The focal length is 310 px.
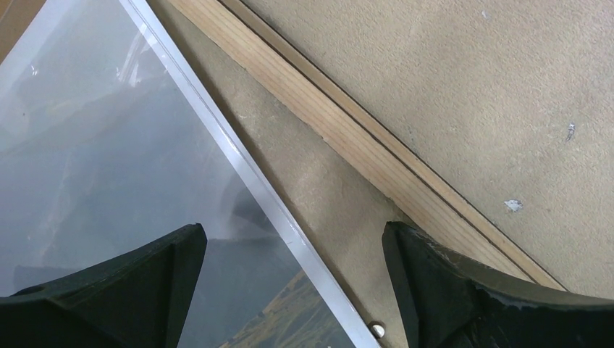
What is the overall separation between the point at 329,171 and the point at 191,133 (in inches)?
3.01

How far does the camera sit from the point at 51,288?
0.07 metres

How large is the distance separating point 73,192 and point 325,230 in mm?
161

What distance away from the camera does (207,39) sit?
0.15 meters

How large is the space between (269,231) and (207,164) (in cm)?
4.9

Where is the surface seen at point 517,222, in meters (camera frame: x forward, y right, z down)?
(0.137, 0.091, 0.020)

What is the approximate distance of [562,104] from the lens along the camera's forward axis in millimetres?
124

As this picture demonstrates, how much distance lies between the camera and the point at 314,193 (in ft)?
0.52

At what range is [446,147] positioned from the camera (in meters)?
0.14

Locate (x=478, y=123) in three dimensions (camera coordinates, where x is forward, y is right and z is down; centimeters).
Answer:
(13.2, 7.2, -2.3)

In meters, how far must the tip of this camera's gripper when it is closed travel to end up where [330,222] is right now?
0.02

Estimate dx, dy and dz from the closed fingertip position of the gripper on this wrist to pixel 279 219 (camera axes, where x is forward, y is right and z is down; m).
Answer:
(0.015, -0.009, -0.003)

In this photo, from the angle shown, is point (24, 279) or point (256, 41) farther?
point (24, 279)

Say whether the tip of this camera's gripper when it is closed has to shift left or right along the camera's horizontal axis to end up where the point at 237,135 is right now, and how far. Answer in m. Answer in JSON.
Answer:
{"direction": "left", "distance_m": 0.030}

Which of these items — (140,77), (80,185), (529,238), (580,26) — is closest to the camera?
(580,26)

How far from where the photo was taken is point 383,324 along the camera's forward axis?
16.3 centimetres

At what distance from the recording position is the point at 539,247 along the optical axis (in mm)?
137

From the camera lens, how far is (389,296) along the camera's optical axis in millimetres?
159

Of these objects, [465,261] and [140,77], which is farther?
[140,77]

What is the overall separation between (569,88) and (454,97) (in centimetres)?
4.2

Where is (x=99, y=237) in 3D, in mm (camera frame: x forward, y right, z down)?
(196, -135, 38)

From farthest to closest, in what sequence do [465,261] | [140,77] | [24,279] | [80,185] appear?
[24,279] > [80,185] > [140,77] > [465,261]

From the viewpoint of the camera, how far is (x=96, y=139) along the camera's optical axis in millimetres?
180

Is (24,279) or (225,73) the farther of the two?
(24,279)

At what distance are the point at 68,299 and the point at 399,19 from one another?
145 millimetres

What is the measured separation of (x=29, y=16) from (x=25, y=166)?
9.0 centimetres

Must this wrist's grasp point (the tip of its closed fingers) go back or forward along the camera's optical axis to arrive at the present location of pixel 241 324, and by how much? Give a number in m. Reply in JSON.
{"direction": "forward", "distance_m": 0.035}
